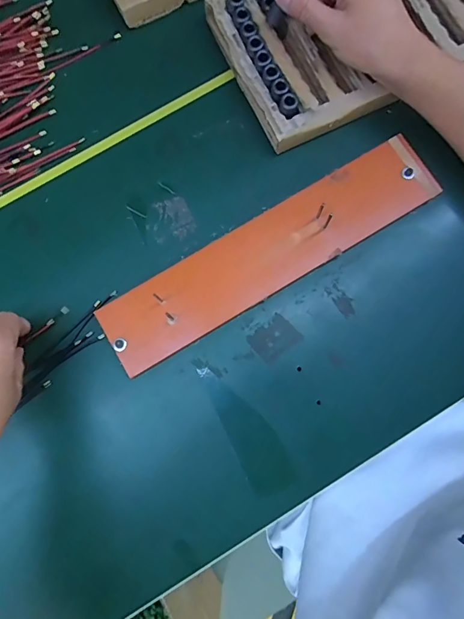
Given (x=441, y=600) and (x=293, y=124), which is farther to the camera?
(x=293, y=124)

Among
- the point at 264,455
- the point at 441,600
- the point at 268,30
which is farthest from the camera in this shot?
the point at 268,30

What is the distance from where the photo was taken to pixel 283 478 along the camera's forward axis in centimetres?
36.1

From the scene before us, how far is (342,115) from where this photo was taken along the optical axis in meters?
0.396

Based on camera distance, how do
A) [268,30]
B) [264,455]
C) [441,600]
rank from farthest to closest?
[268,30]
[264,455]
[441,600]

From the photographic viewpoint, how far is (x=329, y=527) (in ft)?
1.122

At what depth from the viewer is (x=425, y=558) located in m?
0.232

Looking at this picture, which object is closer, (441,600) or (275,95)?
(441,600)

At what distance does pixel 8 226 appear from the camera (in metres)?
0.406

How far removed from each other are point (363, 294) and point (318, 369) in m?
0.085

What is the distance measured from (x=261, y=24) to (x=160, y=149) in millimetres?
159

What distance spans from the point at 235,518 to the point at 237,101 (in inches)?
15.91

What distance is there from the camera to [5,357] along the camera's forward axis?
296mm

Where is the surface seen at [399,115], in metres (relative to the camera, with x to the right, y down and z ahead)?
(0.165, -0.191, 0.402)

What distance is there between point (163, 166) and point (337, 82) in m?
0.193

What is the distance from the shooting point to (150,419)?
0.384 metres

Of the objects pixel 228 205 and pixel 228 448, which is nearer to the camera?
pixel 228 448

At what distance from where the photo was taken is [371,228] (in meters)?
0.395

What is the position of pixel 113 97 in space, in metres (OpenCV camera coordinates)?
(-0.127, -0.227, 0.439)

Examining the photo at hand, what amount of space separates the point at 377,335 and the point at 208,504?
0.725 ft

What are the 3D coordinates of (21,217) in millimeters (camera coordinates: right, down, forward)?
(-208, -91, 406)

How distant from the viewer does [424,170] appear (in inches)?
15.56

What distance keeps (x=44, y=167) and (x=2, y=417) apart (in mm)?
253
